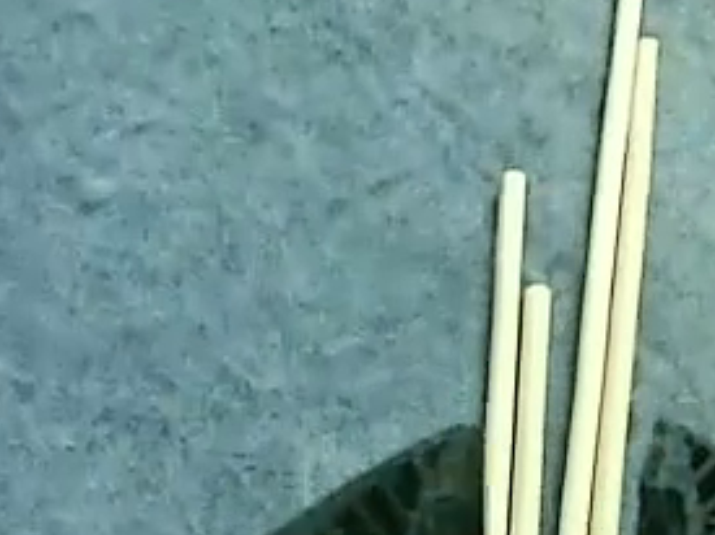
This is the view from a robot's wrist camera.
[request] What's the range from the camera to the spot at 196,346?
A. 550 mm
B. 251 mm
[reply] B
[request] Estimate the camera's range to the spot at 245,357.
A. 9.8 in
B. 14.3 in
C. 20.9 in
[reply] A
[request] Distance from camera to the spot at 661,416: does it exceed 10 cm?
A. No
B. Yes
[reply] B
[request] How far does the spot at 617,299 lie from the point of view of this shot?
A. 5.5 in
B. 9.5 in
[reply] B
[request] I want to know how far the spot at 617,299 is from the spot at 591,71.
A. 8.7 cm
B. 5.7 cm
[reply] B
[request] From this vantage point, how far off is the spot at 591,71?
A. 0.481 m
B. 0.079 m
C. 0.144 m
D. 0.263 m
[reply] D
